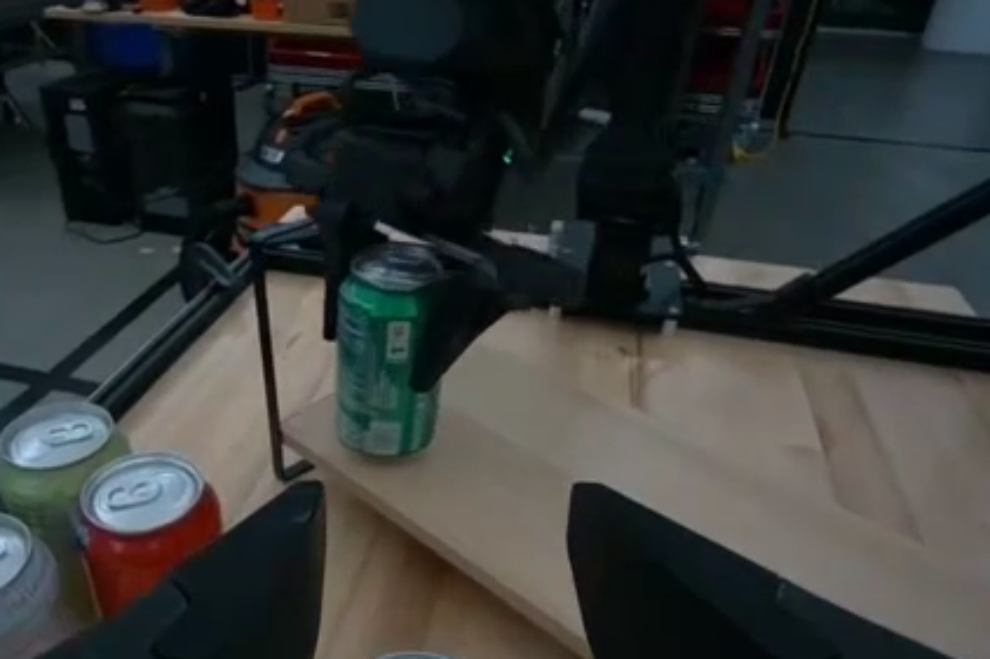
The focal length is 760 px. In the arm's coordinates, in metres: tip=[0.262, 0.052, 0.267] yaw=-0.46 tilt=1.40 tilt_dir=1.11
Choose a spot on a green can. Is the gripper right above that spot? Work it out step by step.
Green can: at (390, 352)
Spot straight below the gripper: below the picture
Offset right in the picture: about -0.007 m
Offset up in the picture: about 0.294 m
Picture right, in the arm's axes = (cos(yaw), sin(yaw)) = (cos(-0.46), sin(-0.46)) = (0.896, -0.444)
Picture up, in the arm's axes = (-sin(yaw), cos(yaw)) = (0.444, 0.896)
Move = offset right * picture right + offset up * picture up = -0.007 * (0.896, -0.444) + 0.294 * (0.444, 0.896) = (0.124, 0.267) m
Target = tip + move = (0.262, 0.052) + (0.124, 0.267) = (0.386, 0.319) m
Distance to move = sqrt(0.124^2 + 0.267^2) = 0.294 m
Lined up (within 0.02 m)? 0.294 >= 0.02, so no
